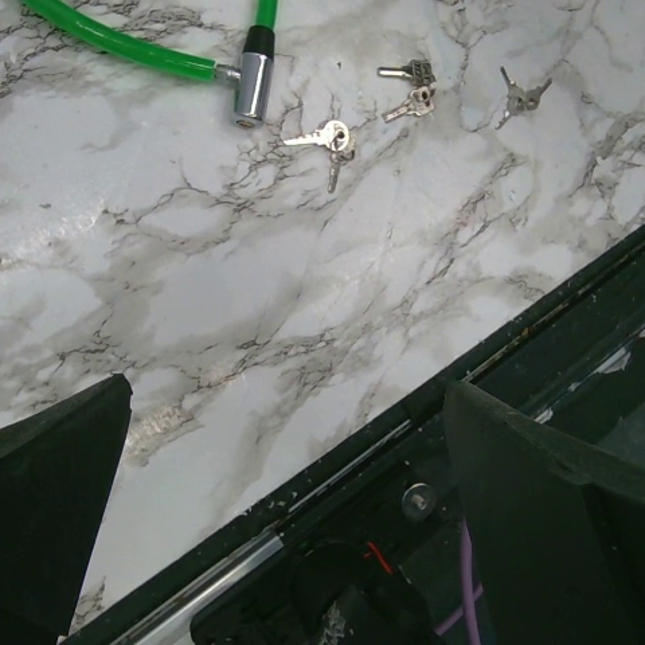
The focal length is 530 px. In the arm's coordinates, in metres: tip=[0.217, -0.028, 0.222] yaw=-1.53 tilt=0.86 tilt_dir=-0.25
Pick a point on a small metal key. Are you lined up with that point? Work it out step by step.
Small metal key: at (417, 73)
Going straight down, the gripper lands at: (199, 338)
Gap right in the image ≈ 0.155 m
Gap up in the image ≈ 0.186 m
Image right, in the arm's axes = (cos(yaw), sin(yaw)) = (cos(-1.53), sin(-1.53)) = (0.041, -0.999)
Image up, in the arm's axes = (-sin(yaw), cos(yaw)) = (0.999, 0.041)
Move = gap right * image right + gap up * image up = 0.155 * (0.041, -0.999) + 0.186 * (0.999, 0.041) = (0.192, -0.147) m
Target = tip + move = (0.217, -0.028) + (0.192, -0.147) = (0.409, -0.175) m
Length of the move = sqrt(0.192^2 + (-0.147)^2) = 0.242 m
Lined up (within 0.02 m)? 0.242 >= 0.02, so no
